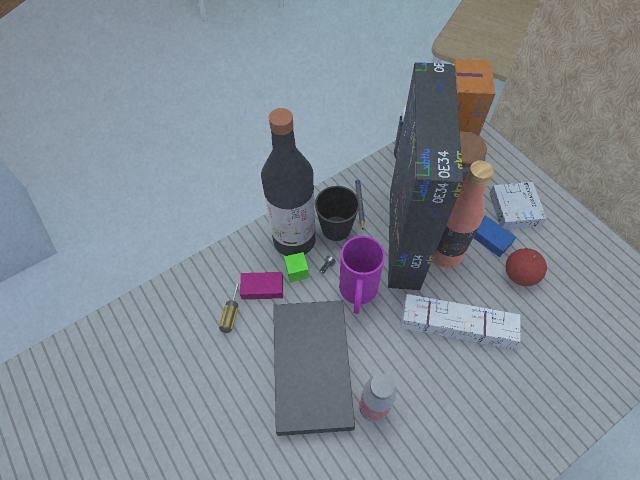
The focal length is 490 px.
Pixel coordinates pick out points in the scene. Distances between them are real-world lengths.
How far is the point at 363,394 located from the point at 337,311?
15.7cm

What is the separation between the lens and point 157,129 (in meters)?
2.037

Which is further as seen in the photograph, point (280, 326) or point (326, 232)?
point (326, 232)

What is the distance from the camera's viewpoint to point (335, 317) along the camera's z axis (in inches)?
30.23

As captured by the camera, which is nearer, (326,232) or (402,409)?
(402,409)

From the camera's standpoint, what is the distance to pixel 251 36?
2.323m

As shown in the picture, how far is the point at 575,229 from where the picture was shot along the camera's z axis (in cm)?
87.7

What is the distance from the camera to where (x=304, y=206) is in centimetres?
73.4

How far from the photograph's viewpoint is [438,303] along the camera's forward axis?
0.769 m

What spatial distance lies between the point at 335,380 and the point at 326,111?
1550 millimetres

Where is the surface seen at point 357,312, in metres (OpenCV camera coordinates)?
(0.057, 0.109, 0.743)

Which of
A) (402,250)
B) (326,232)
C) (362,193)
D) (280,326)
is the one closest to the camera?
(402,250)

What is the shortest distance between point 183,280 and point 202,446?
26.9cm

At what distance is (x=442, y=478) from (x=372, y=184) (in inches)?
19.92

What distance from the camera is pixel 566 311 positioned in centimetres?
80.0

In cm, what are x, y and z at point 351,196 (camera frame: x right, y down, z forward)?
(5.3, -7.4, 83.4)

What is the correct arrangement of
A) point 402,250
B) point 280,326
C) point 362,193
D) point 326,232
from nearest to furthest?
point 402,250
point 280,326
point 326,232
point 362,193

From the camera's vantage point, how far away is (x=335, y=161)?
1943mm

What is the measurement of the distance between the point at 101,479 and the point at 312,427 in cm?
30.1

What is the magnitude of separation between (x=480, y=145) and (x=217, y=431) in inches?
24.04

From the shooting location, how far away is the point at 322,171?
1.919m

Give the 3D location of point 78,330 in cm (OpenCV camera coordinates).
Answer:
(-38.8, 14.6, 79.3)

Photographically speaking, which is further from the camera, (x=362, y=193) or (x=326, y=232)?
(x=362, y=193)
